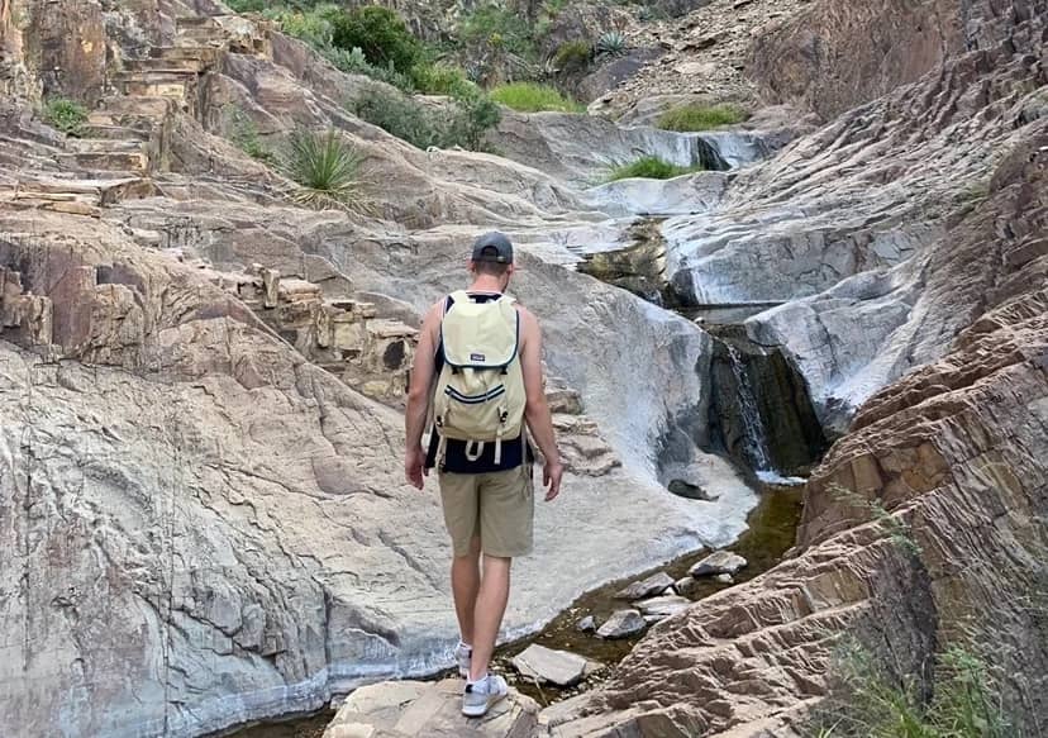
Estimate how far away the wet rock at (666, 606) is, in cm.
646.5
